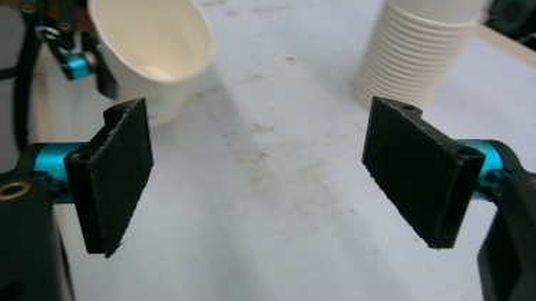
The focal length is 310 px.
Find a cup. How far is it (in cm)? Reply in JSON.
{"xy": [152, 25], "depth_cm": 21.5}
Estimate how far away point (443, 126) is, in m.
0.289
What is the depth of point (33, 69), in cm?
33.9
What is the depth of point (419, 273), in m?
0.204
